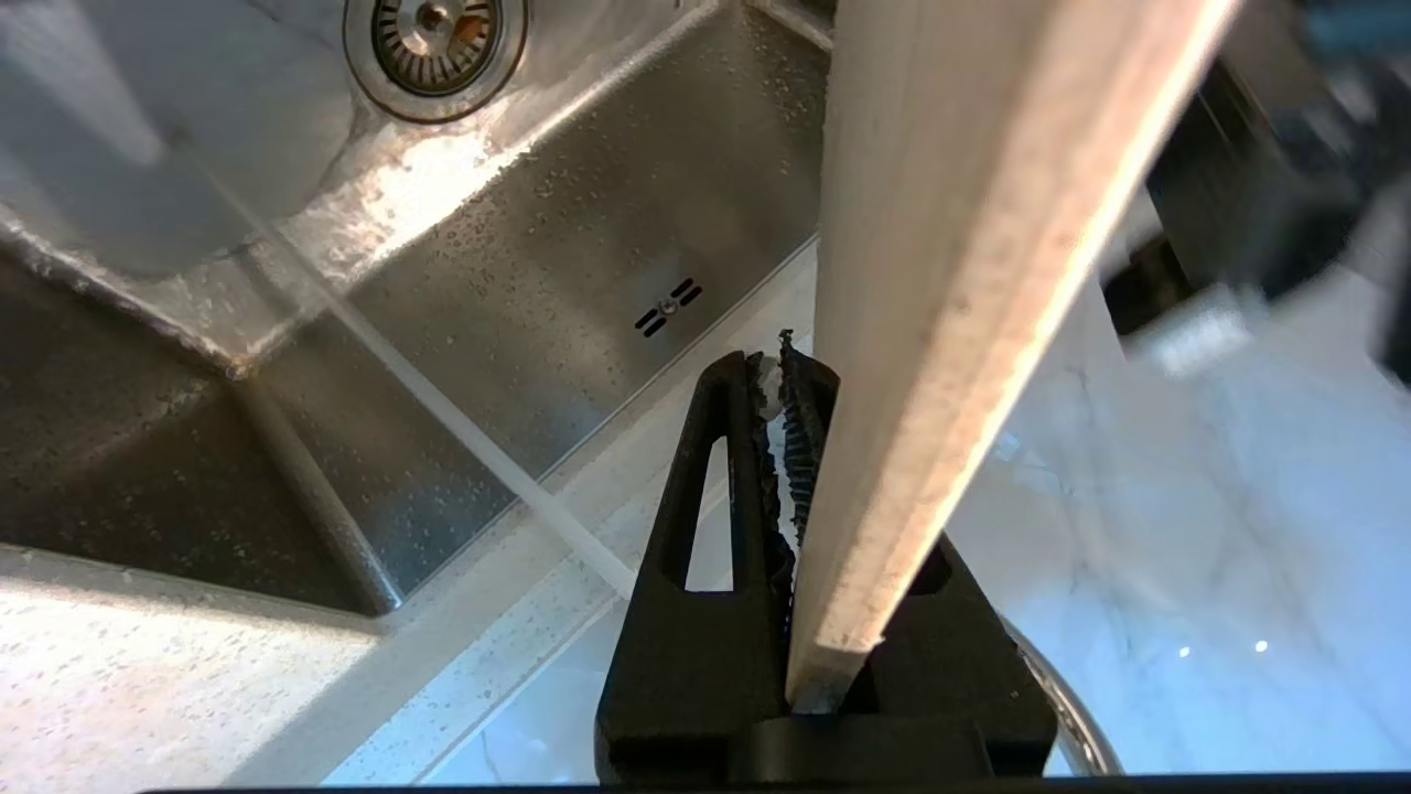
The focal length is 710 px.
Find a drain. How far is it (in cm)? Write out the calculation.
Position in the image: (433, 47)
Edge pixels: (349, 61), (516, 61)
Size in pixels = 516 − 349 = 167 px
Physical size ≈ 10.5 cm
Distance = focal length × physical size ÷ size in pixels = 710 × 10.5 ÷ 167 = 44.6 cm
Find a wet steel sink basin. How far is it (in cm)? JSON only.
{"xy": [541, 233], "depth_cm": 49.4}
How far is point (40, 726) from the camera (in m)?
0.248
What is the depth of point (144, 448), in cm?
32.0
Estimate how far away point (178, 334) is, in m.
0.418
